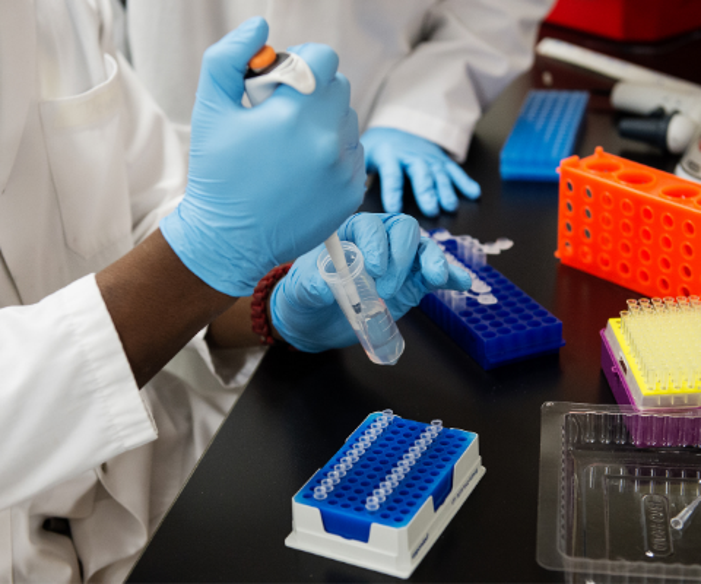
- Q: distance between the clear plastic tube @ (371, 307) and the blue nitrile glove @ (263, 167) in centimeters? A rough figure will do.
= 12
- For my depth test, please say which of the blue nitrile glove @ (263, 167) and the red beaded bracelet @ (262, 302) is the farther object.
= red beaded bracelet
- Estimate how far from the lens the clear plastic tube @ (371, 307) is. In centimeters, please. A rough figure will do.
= 77
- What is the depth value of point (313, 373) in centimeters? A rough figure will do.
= 85
